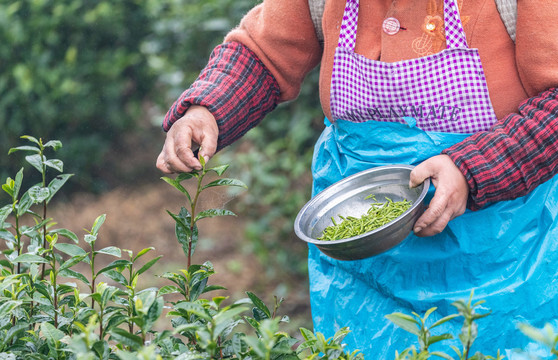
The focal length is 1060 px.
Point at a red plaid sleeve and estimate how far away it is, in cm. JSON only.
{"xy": [230, 92], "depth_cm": 181.5}
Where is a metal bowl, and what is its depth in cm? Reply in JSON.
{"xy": [359, 206], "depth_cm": 168.2}
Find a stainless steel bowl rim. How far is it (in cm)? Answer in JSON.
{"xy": [348, 180], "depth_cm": 168.4}
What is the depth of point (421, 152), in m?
1.670
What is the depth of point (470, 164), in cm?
154.0
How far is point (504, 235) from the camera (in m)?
1.627
